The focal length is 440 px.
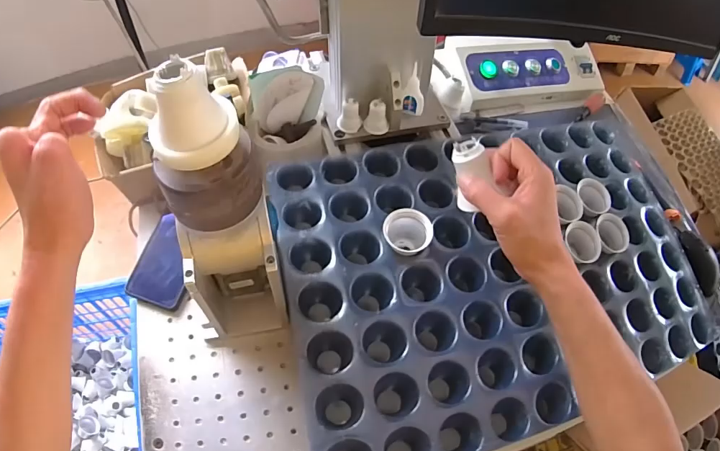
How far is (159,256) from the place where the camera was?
0.494 m

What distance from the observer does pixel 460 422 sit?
0.391m

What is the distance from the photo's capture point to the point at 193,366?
0.447 metres

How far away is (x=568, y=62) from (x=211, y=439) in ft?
2.708

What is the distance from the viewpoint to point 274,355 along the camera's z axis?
0.461 meters

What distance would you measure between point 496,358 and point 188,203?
1.116 feet

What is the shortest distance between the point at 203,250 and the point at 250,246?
0.040 m

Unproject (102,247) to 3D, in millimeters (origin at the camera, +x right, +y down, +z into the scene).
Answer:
(-1004, 89, 1529)

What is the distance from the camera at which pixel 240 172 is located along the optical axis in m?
0.302

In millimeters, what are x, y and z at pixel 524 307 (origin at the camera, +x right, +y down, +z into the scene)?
(188, 89, 466)

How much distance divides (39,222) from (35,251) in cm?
1.9

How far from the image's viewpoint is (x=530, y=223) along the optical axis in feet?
1.136

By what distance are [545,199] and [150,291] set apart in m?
0.436

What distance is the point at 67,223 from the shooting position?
0.699ft

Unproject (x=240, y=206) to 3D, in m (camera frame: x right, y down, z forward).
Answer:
(-0.088, -0.014, 0.318)

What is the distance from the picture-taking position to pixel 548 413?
431 millimetres

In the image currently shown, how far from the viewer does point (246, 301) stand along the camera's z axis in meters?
0.469
